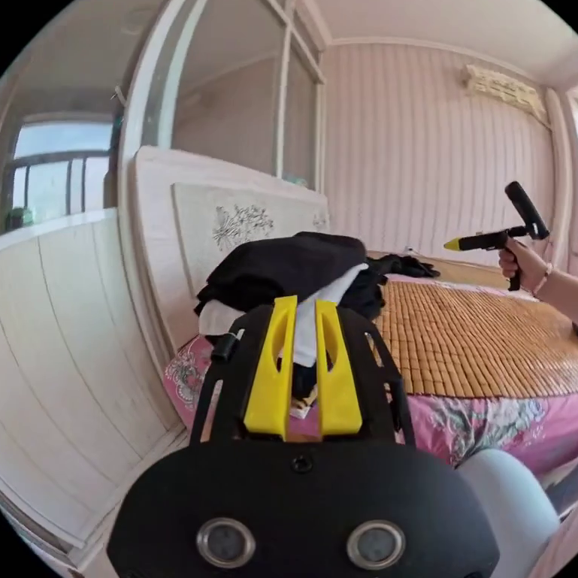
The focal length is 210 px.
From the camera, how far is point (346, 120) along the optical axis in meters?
1.723

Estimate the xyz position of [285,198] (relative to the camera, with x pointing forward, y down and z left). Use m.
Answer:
(1.278, -0.575, 0.027)

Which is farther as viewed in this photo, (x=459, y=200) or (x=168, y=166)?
(x=459, y=200)

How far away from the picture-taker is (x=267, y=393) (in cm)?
6.9

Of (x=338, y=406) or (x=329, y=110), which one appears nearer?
(x=338, y=406)

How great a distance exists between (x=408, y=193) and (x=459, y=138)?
84.4 cm

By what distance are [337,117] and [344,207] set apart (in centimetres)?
99.3

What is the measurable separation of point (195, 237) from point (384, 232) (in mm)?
1983

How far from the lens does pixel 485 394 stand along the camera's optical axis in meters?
0.342

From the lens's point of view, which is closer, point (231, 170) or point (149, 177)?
point (149, 177)

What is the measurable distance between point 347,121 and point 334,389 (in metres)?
2.473

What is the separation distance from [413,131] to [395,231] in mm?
1088

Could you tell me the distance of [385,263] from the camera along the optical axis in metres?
1.366

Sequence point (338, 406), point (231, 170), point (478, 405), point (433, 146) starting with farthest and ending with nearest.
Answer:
1. point (433, 146)
2. point (231, 170)
3. point (478, 405)
4. point (338, 406)

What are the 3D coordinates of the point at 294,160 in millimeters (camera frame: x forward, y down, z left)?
(2016, -1359, -30)

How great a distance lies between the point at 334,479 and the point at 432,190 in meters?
2.445

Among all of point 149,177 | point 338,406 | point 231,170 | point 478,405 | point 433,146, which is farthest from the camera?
point 433,146

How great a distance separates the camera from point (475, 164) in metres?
1.384

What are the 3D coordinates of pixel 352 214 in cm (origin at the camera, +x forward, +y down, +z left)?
(211.8, -80.1, -67.0)

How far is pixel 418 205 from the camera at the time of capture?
1.829 m

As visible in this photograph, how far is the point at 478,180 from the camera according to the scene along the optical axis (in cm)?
145.1

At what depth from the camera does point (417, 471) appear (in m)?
0.036

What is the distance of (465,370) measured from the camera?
17.30 inches
